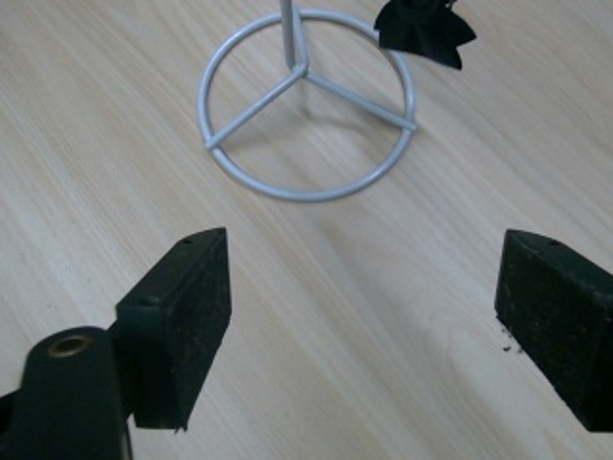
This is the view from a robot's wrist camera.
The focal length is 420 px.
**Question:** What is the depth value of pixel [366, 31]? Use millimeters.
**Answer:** 278

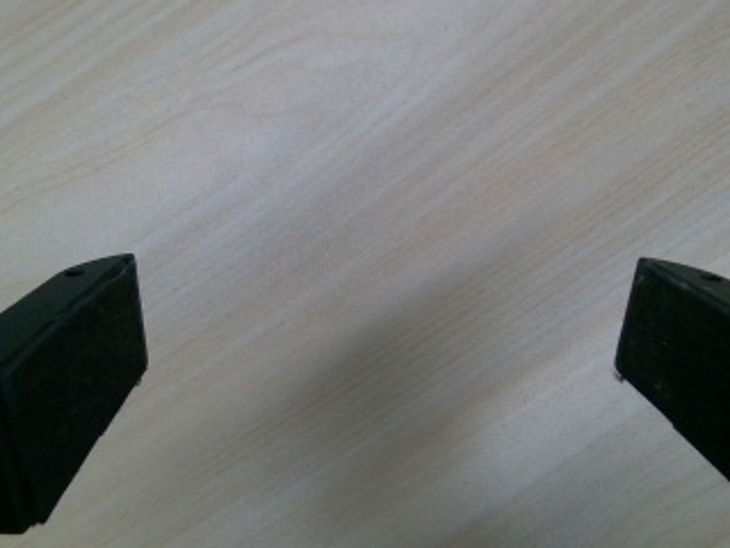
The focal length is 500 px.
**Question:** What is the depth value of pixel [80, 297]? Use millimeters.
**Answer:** 74

